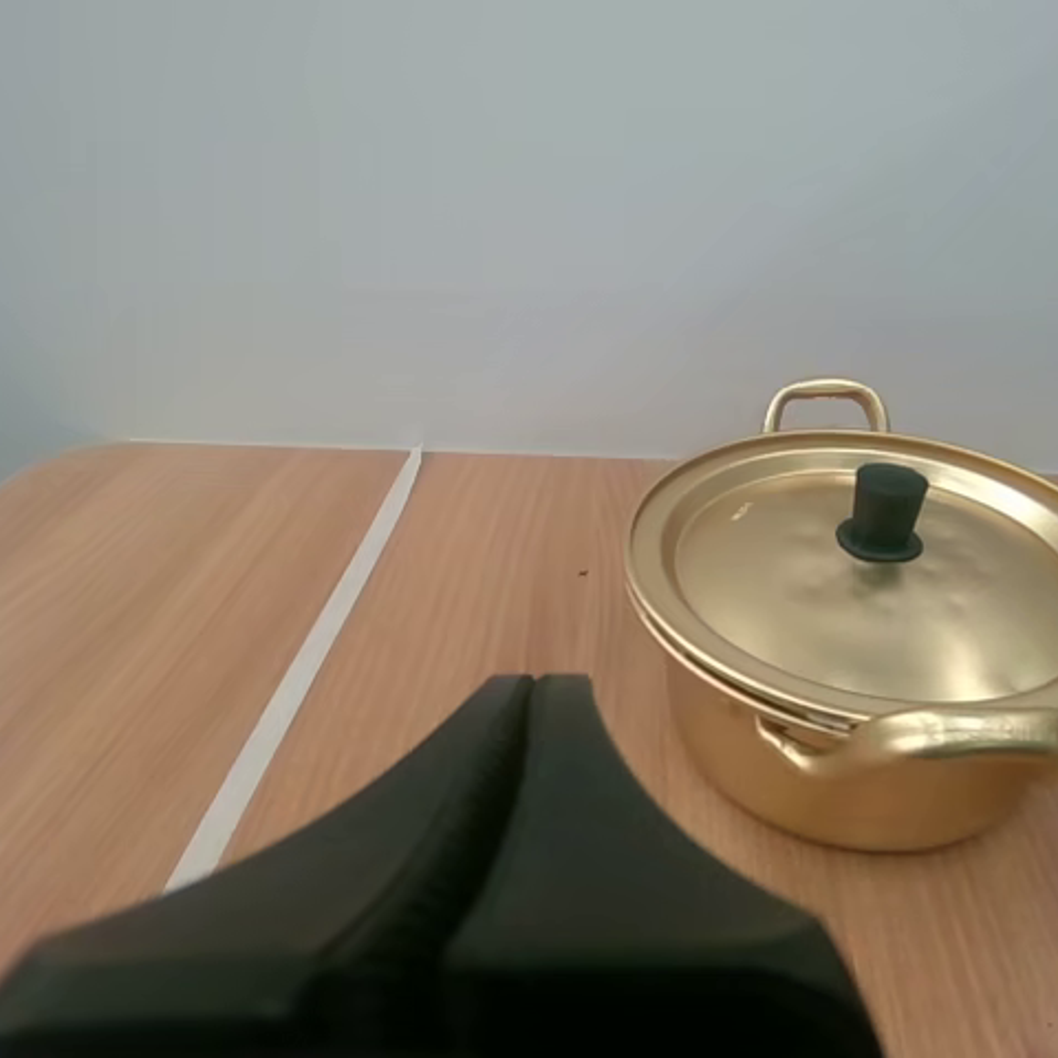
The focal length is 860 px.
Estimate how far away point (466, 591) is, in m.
0.390
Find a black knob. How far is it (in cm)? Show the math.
Location: (882, 508)
Opposite edges: (875, 559), (888, 463)
Size in the image = √((888 − 875)² + (559 − 463)²) = 97 px
True size ≈ 3.1 cm
Distance = focal length × true size ÷ size in the image = 860 × 3.1 ÷ 97 = 27.5 cm
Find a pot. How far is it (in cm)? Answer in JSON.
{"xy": [889, 752], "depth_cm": 19.6}
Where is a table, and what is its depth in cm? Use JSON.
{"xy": [120, 640], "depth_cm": 35.5}
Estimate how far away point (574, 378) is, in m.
0.479
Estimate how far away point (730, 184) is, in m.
0.422
